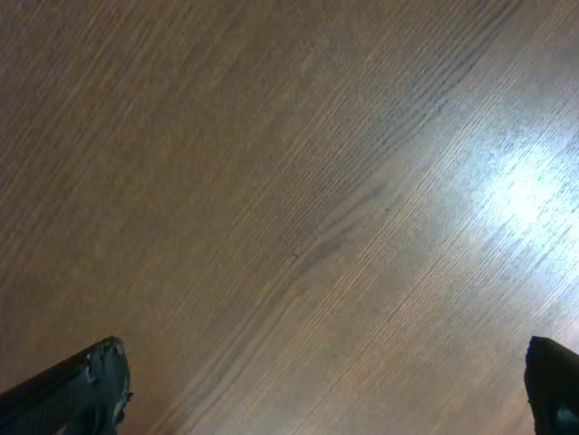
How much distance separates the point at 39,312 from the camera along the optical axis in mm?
285

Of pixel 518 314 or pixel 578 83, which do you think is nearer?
pixel 578 83

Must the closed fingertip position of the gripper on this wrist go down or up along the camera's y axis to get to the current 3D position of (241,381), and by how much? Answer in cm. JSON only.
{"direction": "down", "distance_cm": 9.5}

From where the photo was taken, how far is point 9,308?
28.3cm

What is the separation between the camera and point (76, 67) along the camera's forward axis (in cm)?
25.0

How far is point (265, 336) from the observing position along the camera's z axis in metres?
0.305

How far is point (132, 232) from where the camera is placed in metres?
0.277

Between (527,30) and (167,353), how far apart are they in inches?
13.99

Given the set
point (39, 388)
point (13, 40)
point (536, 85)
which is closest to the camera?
point (39, 388)

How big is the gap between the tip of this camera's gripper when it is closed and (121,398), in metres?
0.047

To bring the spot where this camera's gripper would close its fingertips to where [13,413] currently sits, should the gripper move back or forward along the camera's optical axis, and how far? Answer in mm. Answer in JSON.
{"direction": "back", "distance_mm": 30}

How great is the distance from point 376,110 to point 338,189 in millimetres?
61

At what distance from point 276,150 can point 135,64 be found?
103 millimetres

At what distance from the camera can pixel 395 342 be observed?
318mm

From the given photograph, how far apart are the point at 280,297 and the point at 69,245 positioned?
0.494ft

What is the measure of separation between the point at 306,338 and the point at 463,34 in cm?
25.3

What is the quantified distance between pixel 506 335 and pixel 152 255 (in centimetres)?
29.8

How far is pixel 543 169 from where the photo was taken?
11.53 inches

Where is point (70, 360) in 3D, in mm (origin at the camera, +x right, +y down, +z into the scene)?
(-44, 29, 81)

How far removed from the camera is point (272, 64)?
259 mm

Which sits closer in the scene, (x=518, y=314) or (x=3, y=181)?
(x=3, y=181)

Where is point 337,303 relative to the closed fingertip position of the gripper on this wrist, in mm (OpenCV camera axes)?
(31, 33, 210)

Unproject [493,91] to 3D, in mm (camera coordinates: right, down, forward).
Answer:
(150, -92, 275)

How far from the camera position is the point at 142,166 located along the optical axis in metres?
0.268

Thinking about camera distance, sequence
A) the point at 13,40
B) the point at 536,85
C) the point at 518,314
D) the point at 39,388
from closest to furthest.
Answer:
the point at 39,388
the point at 13,40
the point at 536,85
the point at 518,314

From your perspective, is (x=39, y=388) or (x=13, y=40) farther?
(x=13, y=40)

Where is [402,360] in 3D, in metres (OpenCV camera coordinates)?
(0.095, 0.120, 0.323)
